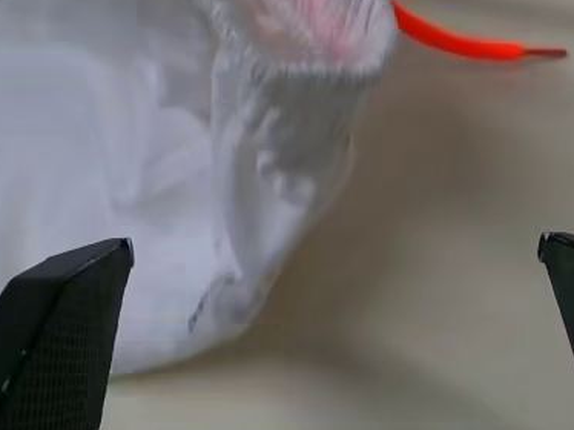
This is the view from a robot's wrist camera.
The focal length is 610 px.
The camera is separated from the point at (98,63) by 215 mm.
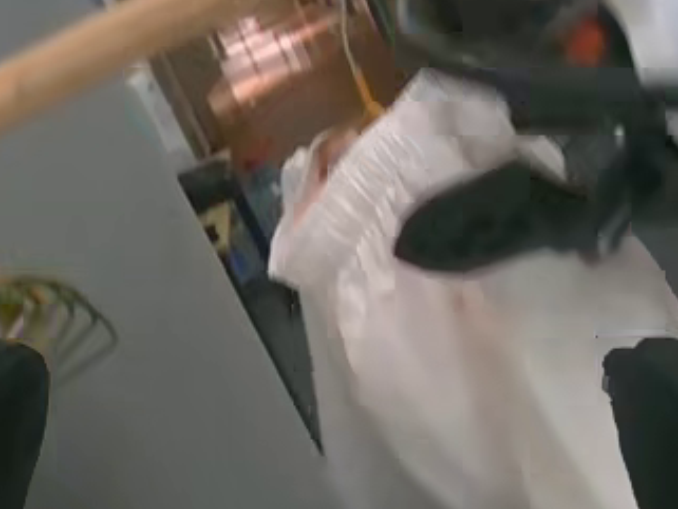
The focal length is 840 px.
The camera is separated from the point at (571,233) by 263 mm.
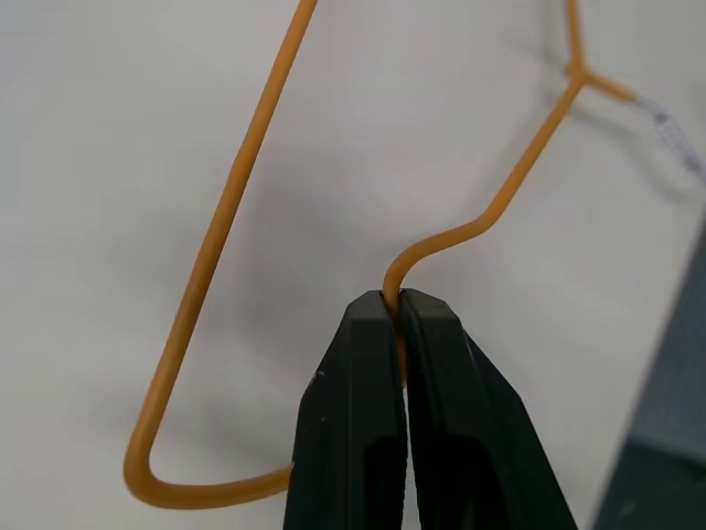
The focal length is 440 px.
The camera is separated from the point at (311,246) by 122 mm.
